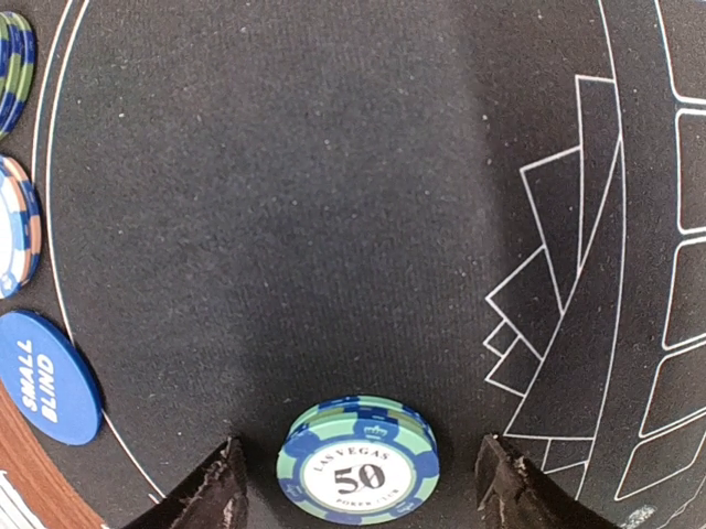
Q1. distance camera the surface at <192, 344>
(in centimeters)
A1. Its depth is about 8.2 cm.

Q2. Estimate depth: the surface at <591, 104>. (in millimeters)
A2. It's 67 mm away.

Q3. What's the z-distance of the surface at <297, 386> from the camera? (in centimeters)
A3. The surface at <297, 386> sits about 8.5 cm away.

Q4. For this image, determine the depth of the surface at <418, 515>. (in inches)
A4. It's about 3.9 in away.

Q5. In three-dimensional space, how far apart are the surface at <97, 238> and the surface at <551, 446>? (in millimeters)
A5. About 135 mm, straight-line.

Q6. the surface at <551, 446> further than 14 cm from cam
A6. no

